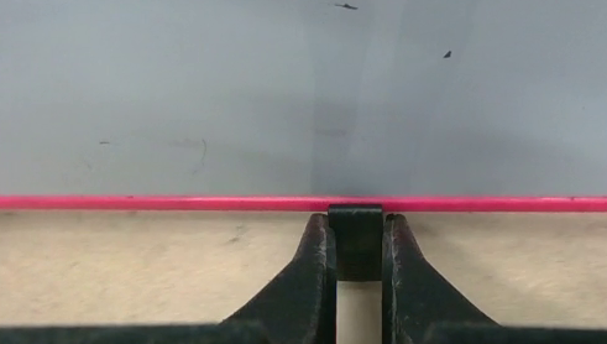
As far as I can tell, point (37,317) is 7.1 inches from the camera.
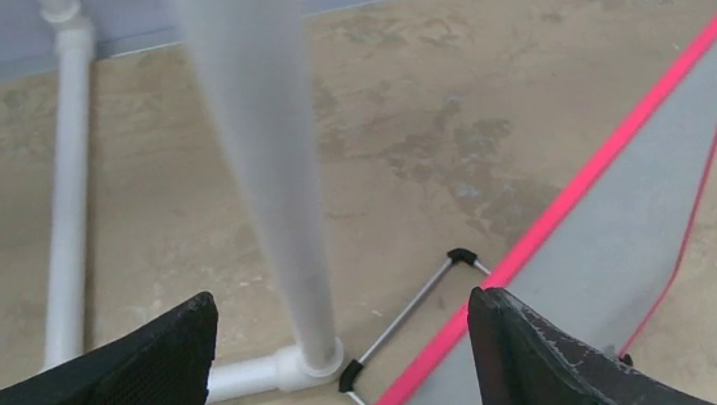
As far as I can tell, point (92,20) is 22.5 inches from the camera.
